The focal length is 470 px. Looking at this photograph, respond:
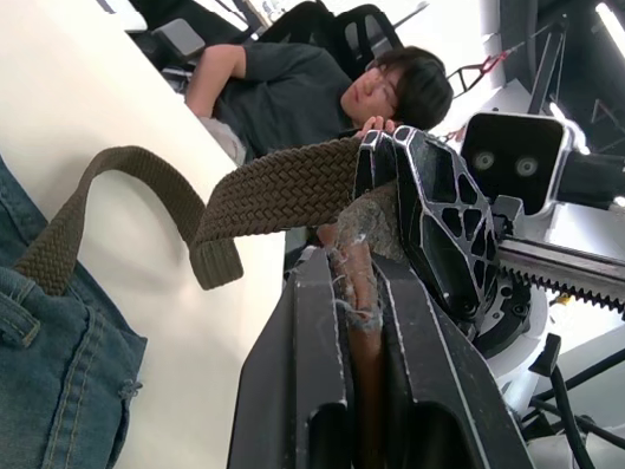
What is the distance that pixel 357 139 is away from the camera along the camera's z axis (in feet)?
0.397

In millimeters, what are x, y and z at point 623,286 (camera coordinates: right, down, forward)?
(88, 15, 131)

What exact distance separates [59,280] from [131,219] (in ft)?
0.388

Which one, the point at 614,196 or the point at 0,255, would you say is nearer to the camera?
the point at 614,196

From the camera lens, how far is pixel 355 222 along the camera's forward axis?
0.091 meters

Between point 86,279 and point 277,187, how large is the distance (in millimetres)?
176

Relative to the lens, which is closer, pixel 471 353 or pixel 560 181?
pixel 471 353

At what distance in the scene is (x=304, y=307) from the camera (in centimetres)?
6.9

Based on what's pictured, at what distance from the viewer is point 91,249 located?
0.953 feet

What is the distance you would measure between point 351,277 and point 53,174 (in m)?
0.285

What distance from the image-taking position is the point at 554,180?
6.71 inches

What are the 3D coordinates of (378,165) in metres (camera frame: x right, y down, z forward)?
(0.015, -0.016, 0.109)

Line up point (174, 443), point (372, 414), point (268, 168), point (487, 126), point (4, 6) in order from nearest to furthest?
point (372, 414), point (268, 168), point (487, 126), point (174, 443), point (4, 6)

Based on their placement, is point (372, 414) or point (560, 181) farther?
point (560, 181)

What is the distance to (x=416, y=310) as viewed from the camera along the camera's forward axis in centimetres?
6.9

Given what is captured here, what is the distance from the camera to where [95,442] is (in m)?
0.202

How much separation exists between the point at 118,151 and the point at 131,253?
8.2 centimetres

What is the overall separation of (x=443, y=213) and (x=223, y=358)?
27.3 cm

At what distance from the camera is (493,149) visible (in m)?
0.185

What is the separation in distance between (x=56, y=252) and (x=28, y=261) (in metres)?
0.018

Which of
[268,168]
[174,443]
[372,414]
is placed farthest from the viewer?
[174,443]

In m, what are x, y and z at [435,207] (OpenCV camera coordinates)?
(0.029, -0.007, 0.112)

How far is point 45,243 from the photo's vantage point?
23.5 centimetres
